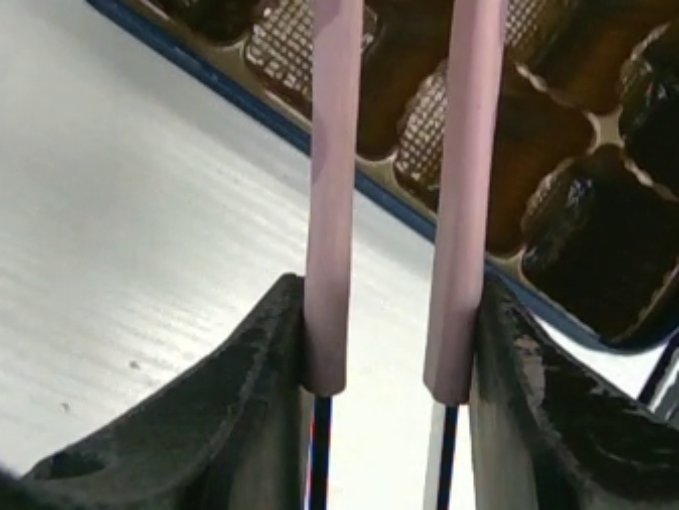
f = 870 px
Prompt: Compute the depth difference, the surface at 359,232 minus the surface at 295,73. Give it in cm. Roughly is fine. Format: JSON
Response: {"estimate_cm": 6}

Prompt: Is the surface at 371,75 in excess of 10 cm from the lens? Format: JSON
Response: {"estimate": true}

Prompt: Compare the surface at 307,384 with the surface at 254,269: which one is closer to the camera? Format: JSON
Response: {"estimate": "surface at 307,384"}

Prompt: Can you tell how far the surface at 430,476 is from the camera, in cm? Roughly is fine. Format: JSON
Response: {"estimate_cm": 28}

